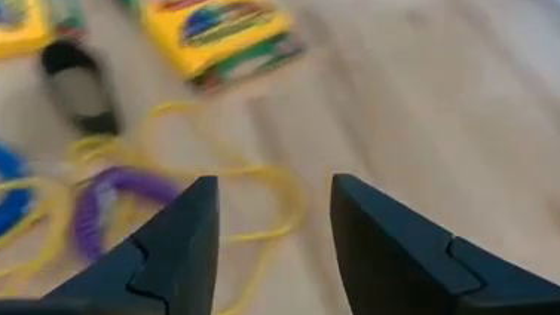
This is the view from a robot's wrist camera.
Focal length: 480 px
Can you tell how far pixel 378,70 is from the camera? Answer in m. Maybe 0.280 m.
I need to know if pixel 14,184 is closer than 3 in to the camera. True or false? false
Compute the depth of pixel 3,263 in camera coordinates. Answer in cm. Close to 18.0 cm.
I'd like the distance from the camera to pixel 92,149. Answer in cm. The camera is 21.6 cm from pixel 92,149.
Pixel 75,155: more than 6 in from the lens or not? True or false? true
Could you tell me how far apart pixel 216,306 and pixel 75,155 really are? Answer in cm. 9.3 cm or so.
